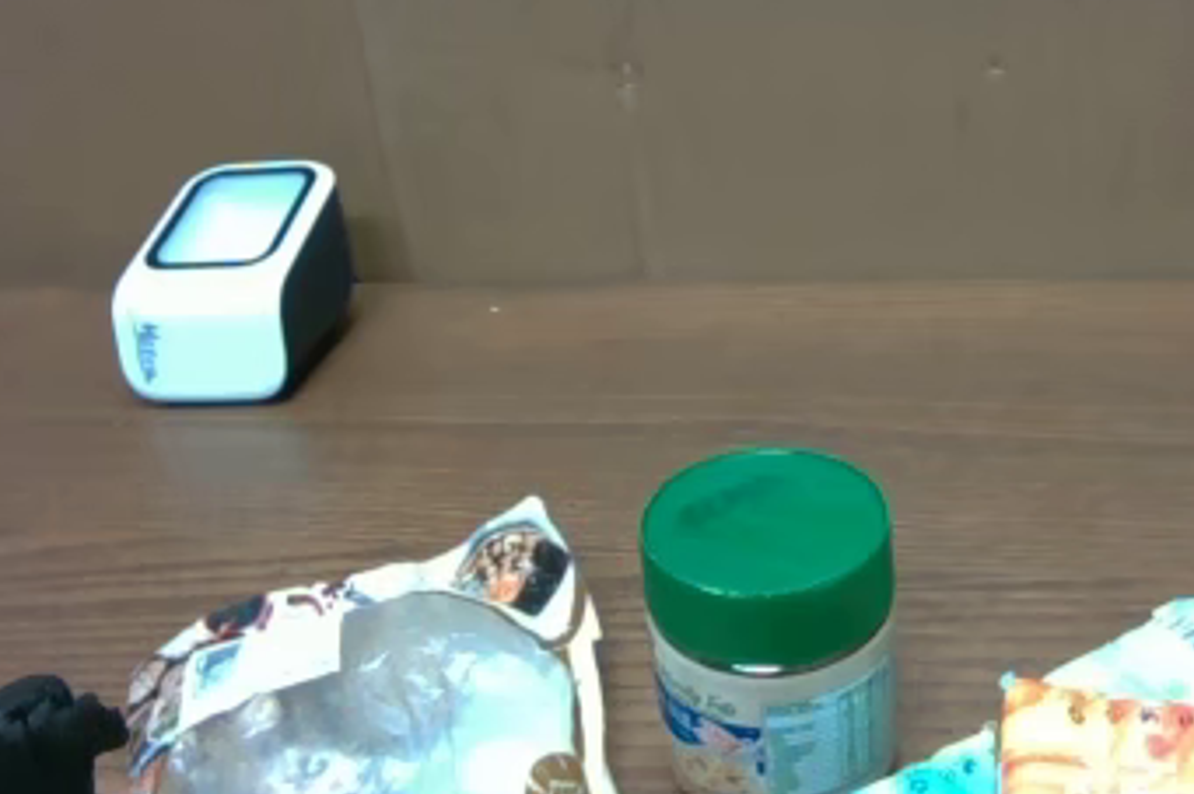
Input: Which way should a wrist camera swing, left or right, to re-center its view from the green-lidded jar to the white barcode scanner? Return JSON.
Output: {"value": "left"}
Input: If this were one lens of a stereo pair, which would show the smaller disparity between left and right images: the white barcode scanner or the green-lidded jar? Return JSON.
Output: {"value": "the white barcode scanner"}
Input: Dragging a cursor across the photo from the left edge to the right edge, which would it pass first, the white barcode scanner or the green-lidded jar? Return JSON.
Output: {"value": "the white barcode scanner"}
Input: In a depth map coloured red for near and blue for far, would the green-lidded jar be bluer than the white barcode scanner? Return JSON.
Output: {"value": "no"}
